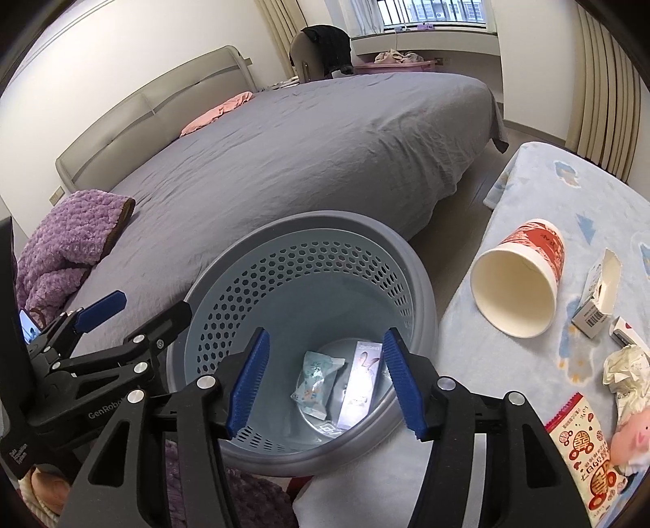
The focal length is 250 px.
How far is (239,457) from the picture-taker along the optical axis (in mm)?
132

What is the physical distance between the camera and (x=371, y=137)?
403mm

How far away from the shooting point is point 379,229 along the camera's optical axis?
0.226 meters

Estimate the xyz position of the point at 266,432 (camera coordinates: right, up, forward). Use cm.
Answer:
(-7.4, -19.1, 25.9)

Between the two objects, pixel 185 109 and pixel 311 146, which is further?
pixel 185 109

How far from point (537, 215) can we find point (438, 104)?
46.2 cm

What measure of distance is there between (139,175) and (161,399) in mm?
1682

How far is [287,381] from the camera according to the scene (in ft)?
1.357

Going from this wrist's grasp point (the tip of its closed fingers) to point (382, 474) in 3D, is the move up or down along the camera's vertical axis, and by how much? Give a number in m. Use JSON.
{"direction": "down", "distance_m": 0.093}

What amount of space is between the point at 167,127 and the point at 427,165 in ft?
6.751

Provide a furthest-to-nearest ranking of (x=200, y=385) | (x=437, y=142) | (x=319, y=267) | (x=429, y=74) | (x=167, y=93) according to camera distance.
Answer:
1. (x=167, y=93)
2. (x=429, y=74)
3. (x=437, y=142)
4. (x=319, y=267)
5. (x=200, y=385)

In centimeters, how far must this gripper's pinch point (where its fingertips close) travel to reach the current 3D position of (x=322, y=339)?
31.8

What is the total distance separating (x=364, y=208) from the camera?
428 mm

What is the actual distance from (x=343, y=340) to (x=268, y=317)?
5.65 inches

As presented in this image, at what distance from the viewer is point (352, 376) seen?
14.62 inches

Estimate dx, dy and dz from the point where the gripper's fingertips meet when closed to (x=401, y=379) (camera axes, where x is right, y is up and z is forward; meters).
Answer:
(0.027, -0.002, -0.043)

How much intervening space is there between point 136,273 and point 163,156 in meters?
1.336

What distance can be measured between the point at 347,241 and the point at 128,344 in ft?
0.764

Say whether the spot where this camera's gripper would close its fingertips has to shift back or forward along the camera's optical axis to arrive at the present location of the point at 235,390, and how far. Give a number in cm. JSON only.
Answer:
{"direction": "back", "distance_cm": 5.6}

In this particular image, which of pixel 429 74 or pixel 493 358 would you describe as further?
pixel 429 74

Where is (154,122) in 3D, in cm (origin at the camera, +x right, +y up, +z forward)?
(-139.6, 125.3, 137.0)

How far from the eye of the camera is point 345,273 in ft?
1.061

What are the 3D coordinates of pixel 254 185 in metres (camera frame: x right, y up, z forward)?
(-0.113, 0.143, 0.362)

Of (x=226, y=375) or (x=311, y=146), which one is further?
(x=311, y=146)

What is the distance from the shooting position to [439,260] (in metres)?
0.731

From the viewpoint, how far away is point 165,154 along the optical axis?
1184 mm

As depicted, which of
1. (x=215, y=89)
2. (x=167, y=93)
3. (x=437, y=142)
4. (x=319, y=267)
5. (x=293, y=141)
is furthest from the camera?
(x=215, y=89)
